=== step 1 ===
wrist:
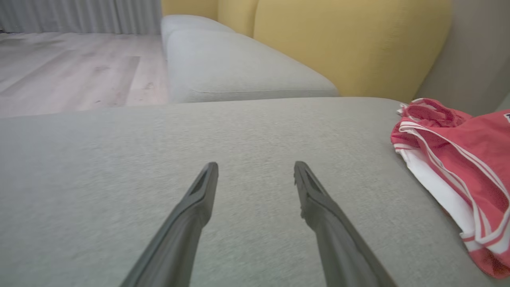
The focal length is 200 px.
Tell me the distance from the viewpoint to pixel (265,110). 35.3 centimetres
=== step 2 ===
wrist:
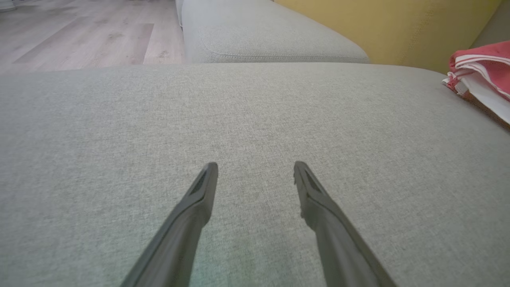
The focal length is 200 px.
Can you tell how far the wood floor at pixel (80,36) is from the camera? 139.0 centimetres
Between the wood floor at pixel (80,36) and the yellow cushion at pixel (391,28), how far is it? 197.3 centimetres
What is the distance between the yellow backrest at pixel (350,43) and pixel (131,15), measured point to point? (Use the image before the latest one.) 331.7 centimetres
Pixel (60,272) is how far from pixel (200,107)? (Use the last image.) 16.1 centimetres
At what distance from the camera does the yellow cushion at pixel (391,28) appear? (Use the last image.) 59.1 centimetres
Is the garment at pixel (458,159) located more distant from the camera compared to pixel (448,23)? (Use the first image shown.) no
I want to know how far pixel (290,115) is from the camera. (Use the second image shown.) 20.7 centimetres
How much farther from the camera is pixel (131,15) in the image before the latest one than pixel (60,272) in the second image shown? 260.1 centimetres
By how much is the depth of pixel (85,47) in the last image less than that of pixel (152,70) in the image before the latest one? 34.6 centimetres
